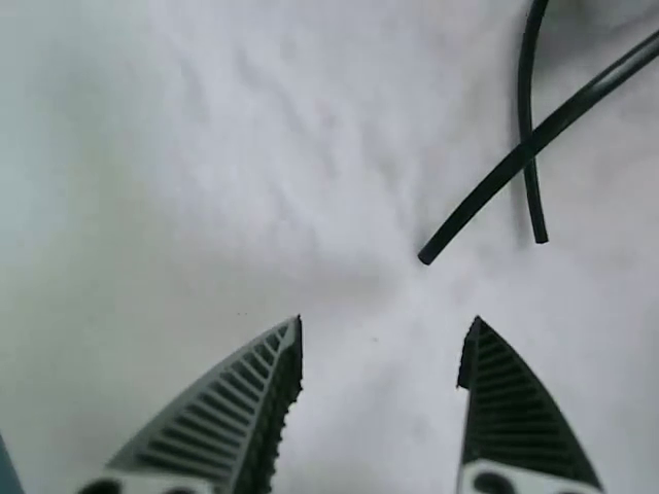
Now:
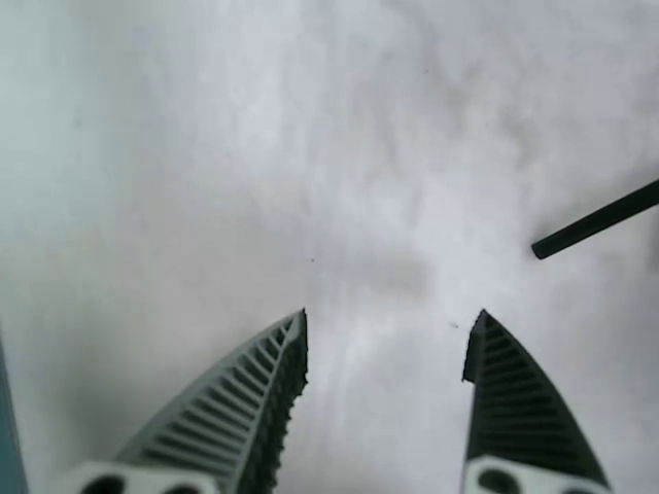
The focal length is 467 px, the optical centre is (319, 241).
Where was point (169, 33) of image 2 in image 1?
[78, 148]
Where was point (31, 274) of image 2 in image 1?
[28, 371]
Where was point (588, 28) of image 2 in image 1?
[410, 51]
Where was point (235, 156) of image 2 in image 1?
[159, 233]
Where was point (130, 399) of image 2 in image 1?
hidden
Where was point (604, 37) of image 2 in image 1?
[426, 55]
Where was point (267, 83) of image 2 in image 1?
[166, 167]
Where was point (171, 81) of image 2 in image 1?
[91, 186]
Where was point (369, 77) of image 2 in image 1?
[245, 141]
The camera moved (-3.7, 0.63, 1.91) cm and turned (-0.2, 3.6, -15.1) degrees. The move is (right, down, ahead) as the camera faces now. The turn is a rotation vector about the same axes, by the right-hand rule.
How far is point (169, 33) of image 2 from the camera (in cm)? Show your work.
Match in image 1: (78, 148)
Lens distortion: small
Corrected for the turn = (78, 148) rotated by (0.2, -3.6, 15.1) degrees = (74, 78)
Parallax in x = 74 - 169 = -95 px
Pixels from centre = 74 - 319 = -245 px
Depth = (focal length · move right - pixels from centre · move ahead) / parallax = (467 · (-3.7) - (-245) · 1.91) / (-95) = (-1727.9 - (-467.95)) / (-95) = -1259.95 / (-95) = 13.3 cm
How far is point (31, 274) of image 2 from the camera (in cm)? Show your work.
Match in image 1: (28, 371)
Lens distortion: small
Corrected for the turn = (28, 371) rotated by (0.2, -3.6, 15.1) degrees = (-39, 287)
Parallax in x = -39 - 31 = -70 px
Pixels from centre = -39 - 319 = -358 px
Depth = (focal length · move right - pixels from centre · move ahead) / parallax = (467 · (-3.7) - (-358) · 1.91) / (-70) = (-1727.9 - (-683.78)) / (-70) = -1044.12 / (-70) = 14.9 cm
